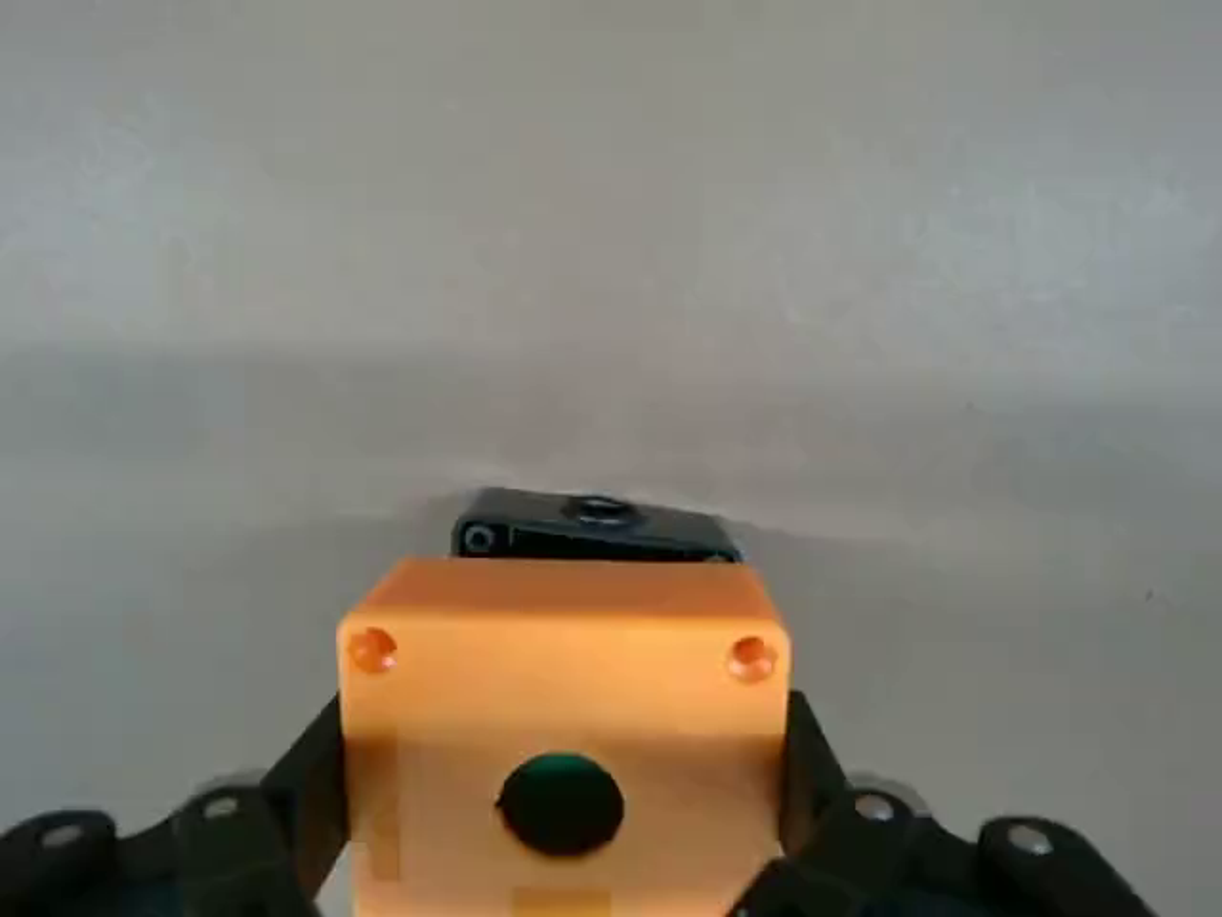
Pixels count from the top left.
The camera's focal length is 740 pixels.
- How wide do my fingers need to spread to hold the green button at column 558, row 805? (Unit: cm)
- My estimate is 2.1 centimeters.
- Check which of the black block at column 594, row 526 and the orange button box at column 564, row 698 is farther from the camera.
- The black block is further.
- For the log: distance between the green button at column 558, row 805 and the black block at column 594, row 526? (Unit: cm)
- Just about 7.0 centimeters.
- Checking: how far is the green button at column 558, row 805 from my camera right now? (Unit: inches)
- 5.1 inches, roughly.
